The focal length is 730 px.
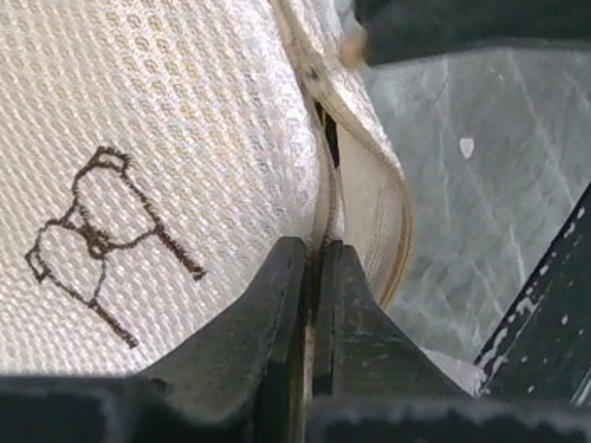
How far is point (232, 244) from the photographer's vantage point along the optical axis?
15.9 cm

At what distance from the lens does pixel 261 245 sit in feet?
0.51

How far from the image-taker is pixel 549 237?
14.93 inches

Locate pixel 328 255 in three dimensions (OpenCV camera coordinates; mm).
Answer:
(6, 6, 134)

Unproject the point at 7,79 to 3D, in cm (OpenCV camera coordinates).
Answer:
(-6.7, -3.3, 17.2)

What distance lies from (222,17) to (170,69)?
0.02m

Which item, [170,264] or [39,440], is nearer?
[39,440]

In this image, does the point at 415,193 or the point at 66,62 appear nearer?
the point at 66,62

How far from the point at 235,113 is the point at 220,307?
0.04 m

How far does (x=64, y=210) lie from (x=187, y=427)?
144 millimetres

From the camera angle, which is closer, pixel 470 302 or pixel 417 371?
pixel 417 371

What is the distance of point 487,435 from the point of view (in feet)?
0.11

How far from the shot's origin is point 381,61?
0.14 m

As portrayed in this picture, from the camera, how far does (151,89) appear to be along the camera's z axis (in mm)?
155

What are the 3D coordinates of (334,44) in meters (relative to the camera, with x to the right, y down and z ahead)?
(0.009, -0.038, 0.154)

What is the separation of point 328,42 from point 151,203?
5.3 centimetres

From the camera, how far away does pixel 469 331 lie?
0.36 m

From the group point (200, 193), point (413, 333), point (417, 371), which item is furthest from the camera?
point (413, 333)

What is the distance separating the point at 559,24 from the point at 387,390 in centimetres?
9.8

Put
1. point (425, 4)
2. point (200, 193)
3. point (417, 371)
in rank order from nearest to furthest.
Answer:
1. point (417, 371)
2. point (425, 4)
3. point (200, 193)

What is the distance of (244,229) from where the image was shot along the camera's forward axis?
0.511 feet

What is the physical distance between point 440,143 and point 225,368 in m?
0.29

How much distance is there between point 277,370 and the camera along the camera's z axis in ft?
0.27
